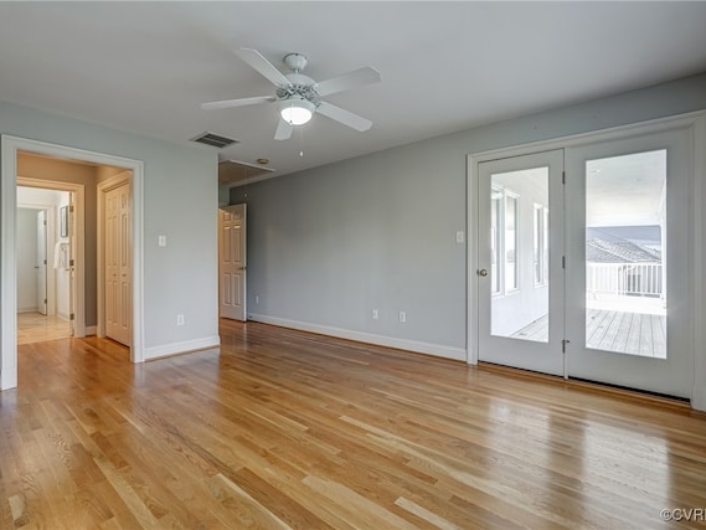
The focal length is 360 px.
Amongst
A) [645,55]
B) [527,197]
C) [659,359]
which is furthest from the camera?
[527,197]

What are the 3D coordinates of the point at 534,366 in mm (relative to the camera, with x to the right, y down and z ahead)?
(1753, 986, 3577)

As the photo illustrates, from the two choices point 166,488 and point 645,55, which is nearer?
point 166,488

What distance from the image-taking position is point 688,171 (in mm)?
2857

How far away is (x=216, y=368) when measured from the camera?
3728mm

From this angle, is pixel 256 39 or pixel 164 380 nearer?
pixel 256 39

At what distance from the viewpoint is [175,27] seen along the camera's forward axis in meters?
2.12

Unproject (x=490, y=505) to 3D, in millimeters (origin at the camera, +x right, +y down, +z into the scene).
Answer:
(629, 1102, 1682)

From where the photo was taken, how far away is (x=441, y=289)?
4.18 metres

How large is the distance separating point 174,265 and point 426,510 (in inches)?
148

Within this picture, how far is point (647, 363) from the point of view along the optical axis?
303 cm

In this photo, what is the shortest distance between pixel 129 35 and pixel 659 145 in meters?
3.92

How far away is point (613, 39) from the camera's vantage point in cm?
233

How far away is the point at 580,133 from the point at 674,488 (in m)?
2.72

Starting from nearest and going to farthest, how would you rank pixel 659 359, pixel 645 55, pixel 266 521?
pixel 266 521 → pixel 645 55 → pixel 659 359

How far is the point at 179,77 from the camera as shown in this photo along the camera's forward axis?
2701 mm

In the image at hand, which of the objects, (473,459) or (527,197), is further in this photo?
(527,197)

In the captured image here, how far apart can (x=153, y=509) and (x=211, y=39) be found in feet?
8.50

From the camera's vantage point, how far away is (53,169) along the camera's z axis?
4796 millimetres

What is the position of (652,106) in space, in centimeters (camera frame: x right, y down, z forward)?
(239, -127, 298)

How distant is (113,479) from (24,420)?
1.26 meters

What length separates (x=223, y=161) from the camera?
510 cm

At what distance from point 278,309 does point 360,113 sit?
3.65 m
